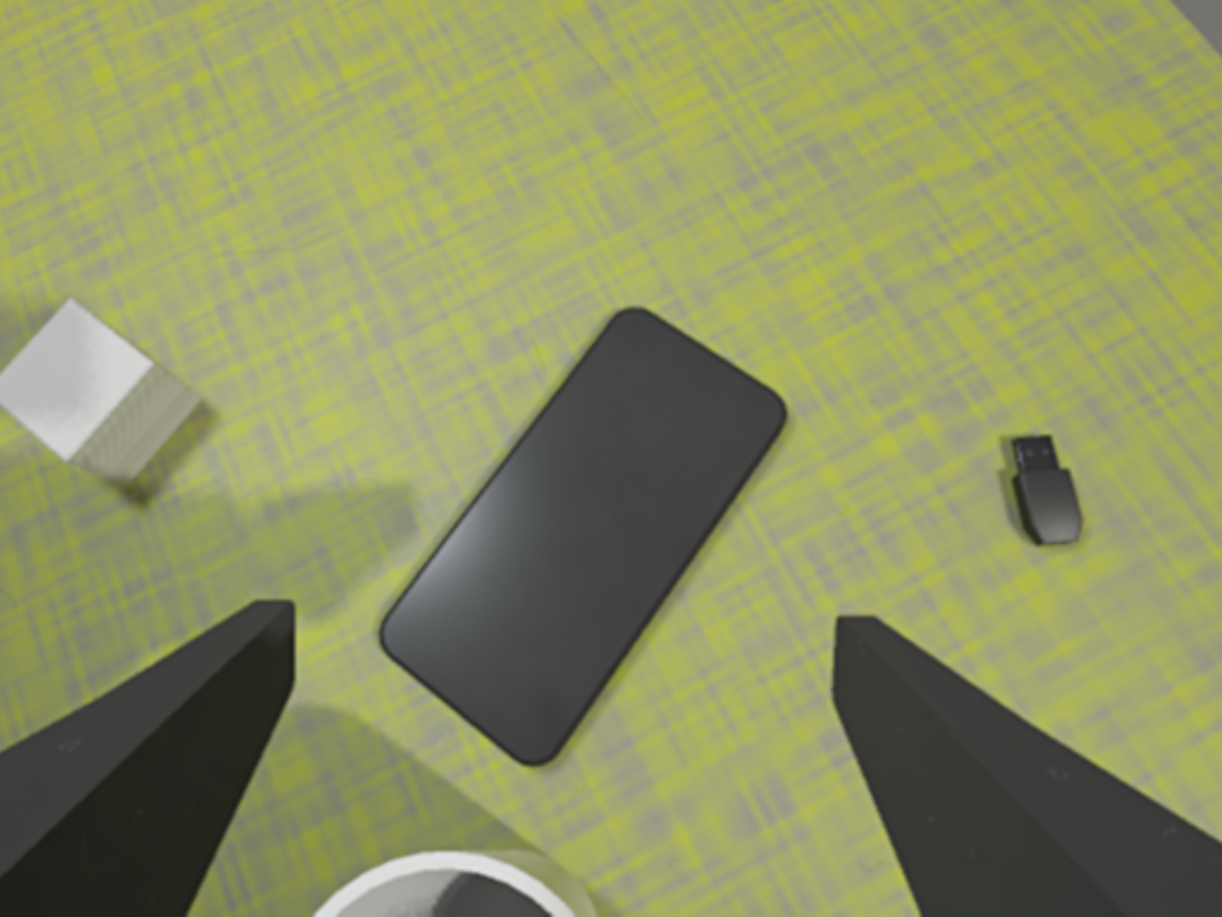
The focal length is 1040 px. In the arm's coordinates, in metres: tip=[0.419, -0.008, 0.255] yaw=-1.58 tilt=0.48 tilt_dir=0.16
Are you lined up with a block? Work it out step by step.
Block: at (94, 395)
Going straight down, the gripper lands at: (616, 689)
Gap right in the image ≈ -0.170 m
Gap up in the image ≈ 0.087 m
Image right, in the arm's axes = (cos(yaw), sin(yaw)) = (cos(-1.58), sin(-1.58)) = (-0.009, -1.000)
Image up, in the arm's axes = (-sin(yaw), cos(yaw)) = (1.000, -0.009)
Move = gap right × image right + gap up × image up = -0.170 × (-0.009, -1.000) + 0.087 × (1.000, -0.009) = (0.089, 0.169) m
New position = tip + move = (0.419, -0.008) + (0.089, 0.169) = (0.508, 0.161) m
Length of the move = √(0.089² + 0.169²) = 0.191 m
Lined up (within 0.02 m)? 0.191 ≥ 0.02, so no
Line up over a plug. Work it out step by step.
Plug: at (1044, 493)
Going straight down, the gripper lands at: (616, 689)
Gap right in the image ≈ 0.137 m
Gap up in the image ≈ 0.063 m
Image right, in the arm's axes = (cos(yaw), sin(yaw)) = (cos(-1.58), sin(-1.58)) = (-0.009, -1.000)
Image up, in the arm's axes = (-sin(yaw), cos(yaw)) = (1.000, -0.009)
Move = gap right × image right + gap up × image up = 0.137 × (-0.009, -1.000) + 0.063 × (1.000, -0.009) = (0.062, -0.138) m
New position = tip + move = (0.419, -0.008) + (0.062, -0.138) = (0.481, -0.146) m
Length of the move = √(0.062² + (-0.138)²) = 0.151 m
Already lined up (within 0.02 m)? 0.151 ≥ 0.02, so no
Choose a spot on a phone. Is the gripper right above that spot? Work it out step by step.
Phone: at (581, 533)
Going straight down, the gripper lands at: (616, 689)
Gap right in the image ≈ -0.011 m
Gap up in the image ≈ 0.049 m
Image right, in the arm's axes = (cos(yaw), sin(yaw)) = (cos(-1.58), sin(-1.58)) = (-0.009, -1.000)
Image up, in the arm's axes = (-sin(yaw), cos(yaw)) = (1.000, -0.009)
Move = gap right × image right + gap up × image up = -0.011 × (-0.009, -1.000) + 0.049 × (1.000, -0.009) = (0.049, 0.011) m
New position = tip + move = (0.419, -0.008) + (0.049, 0.011) = (0.468, 0.003) m
Length of the move = √(0.049² + 0.011²) = 0.050 m
Lined up (within 0.02 m)? 0.050 ≥ 0.02, so no
